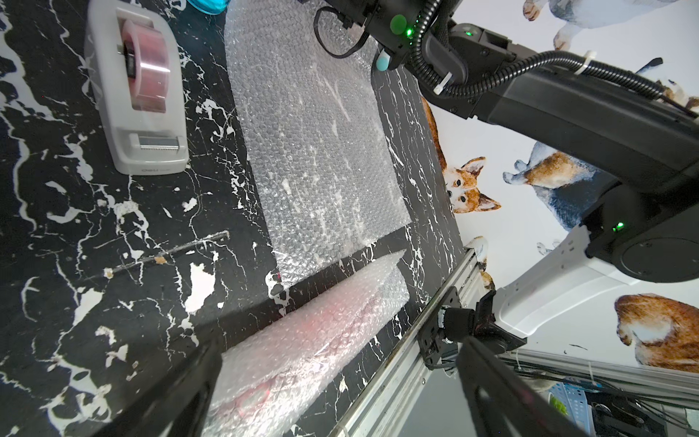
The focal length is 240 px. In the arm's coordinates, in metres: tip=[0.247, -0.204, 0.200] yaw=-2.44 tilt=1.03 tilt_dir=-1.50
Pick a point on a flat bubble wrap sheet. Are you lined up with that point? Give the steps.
Flat bubble wrap sheet: pixel (318, 151)
Spot straight below the gripper: (198, 317)
Error right in the picture ≈ 0.127 m
Error up in the picture ≈ 0.209 m
Picture right, in the arm's axes = (cos(yaw), sin(yaw)) = (cos(-2.44), sin(-2.44)) = (-0.764, -0.645)
Picture up, in the arm's axes = (-sin(yaw), cos(yaw)) = (0.645, -0.764)
Move = error right * picture right + error up * picture up = 0.127 * (-0.764, -0.645) + 0.209 * (0.645, -0.764) = (0.038, -0.242) m
Goal = tip + move = (0.247, -0.204) + (0.038, -0.242) = (0.285, -0.446) m
Length of the move = sqrt(0.038^2 + (-0.242)^2) = 0.245 m
Lined up (within 0.02 m)? 0.245 >= 0.02, so no
